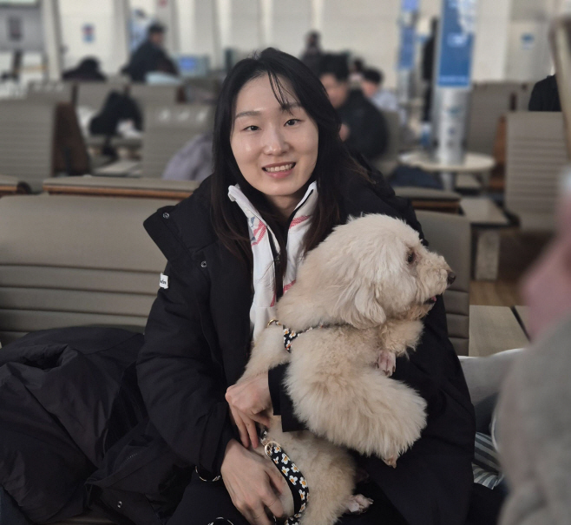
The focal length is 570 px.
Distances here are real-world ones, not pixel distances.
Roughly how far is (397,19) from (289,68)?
16.9m

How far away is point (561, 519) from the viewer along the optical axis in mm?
426

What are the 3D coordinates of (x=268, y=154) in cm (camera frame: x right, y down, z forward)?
(-5, -29, 153)

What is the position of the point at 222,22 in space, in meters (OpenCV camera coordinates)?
(-1.92, -7.29, 17.20)

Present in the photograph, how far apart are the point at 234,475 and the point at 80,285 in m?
1.07

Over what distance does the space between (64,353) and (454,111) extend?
5205mm

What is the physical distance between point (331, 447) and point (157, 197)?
126 centimetres

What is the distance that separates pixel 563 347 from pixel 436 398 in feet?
3.21

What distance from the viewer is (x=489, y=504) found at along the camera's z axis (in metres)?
1.44

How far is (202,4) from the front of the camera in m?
16.7

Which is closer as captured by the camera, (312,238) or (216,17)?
(312,238)

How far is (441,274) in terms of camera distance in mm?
1448

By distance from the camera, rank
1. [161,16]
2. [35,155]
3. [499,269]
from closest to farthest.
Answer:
1. [499,269]
2. [35,155]
3. [161,16]

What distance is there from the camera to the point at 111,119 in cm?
689

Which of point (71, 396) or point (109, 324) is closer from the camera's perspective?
point (71, 396)

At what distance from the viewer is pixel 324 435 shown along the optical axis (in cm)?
132

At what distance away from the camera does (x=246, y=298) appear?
1530 mm

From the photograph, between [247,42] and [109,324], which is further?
[247,42]

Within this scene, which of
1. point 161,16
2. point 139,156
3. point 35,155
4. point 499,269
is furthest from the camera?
point 161,16

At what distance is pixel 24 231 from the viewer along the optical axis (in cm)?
213

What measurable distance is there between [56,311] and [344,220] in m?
1.21

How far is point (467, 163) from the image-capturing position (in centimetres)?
531

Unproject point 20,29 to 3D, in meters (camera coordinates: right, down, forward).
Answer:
(-6.62, -5.83, 14.11)
